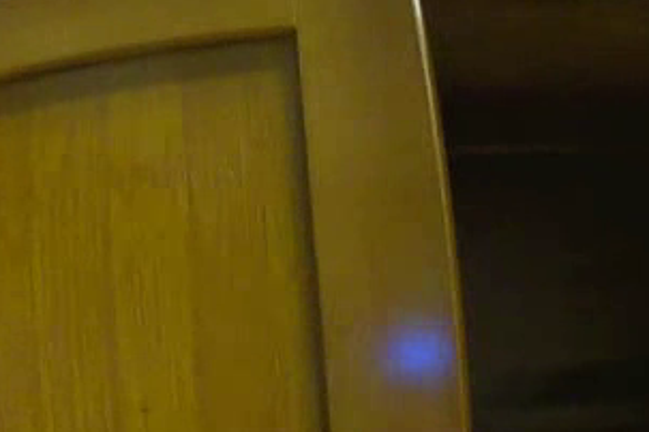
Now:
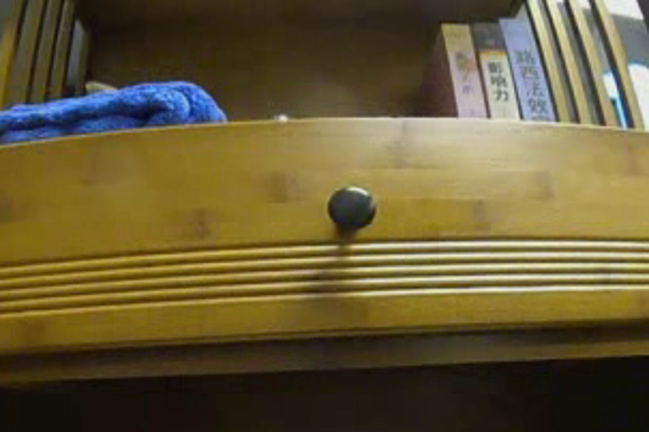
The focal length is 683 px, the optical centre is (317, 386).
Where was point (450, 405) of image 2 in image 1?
[554, 236]
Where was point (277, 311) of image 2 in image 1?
out of view
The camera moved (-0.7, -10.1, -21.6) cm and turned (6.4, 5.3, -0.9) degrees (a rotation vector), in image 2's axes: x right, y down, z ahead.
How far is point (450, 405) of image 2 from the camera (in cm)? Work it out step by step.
In image 1: (554, 236)
Lens distortion: too large to triangulate
Estimated depth: about 76.5 cm
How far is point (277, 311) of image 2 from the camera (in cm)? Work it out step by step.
In image 1: out of view, so can't triangulate
Estimated depth: about 38.6 cm
